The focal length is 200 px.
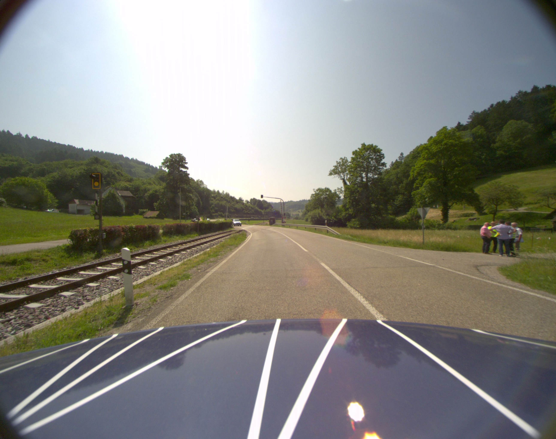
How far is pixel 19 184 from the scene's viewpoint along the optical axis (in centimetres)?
6606

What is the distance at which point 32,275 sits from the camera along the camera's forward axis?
725 cm

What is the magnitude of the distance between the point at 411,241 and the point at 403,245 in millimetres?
1306

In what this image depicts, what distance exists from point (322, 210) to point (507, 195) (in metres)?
41.1

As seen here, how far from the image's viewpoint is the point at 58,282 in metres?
5.97

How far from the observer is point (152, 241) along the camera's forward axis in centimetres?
1497

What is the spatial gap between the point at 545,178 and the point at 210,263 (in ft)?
363

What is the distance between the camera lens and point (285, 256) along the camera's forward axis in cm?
907

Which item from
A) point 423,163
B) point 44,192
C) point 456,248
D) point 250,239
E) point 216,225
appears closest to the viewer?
point 456,248

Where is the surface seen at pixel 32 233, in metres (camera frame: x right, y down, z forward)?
(-21.67, 1.08, 17.18)

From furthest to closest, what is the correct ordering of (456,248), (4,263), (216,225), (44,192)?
(44,192), (216,225), (456,248), (4,263)

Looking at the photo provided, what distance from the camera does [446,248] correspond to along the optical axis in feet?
36.7

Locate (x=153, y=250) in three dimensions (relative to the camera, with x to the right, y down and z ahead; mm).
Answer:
(-7863, 1780, 12207)

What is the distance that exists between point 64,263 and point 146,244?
521 centimetres

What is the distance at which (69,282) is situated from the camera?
242 inches

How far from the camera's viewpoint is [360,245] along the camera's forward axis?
1089 centimetres

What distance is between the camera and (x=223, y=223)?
32.2 metres

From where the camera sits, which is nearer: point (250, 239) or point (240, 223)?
point (250, 239)

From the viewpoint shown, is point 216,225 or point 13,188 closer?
point 216,225

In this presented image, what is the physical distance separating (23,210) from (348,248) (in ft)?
296

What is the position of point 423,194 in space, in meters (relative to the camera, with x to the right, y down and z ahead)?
(33.36, -6.29, 45.10)

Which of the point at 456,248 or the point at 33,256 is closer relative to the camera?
the point at 33,256

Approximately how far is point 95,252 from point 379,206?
44.8 m
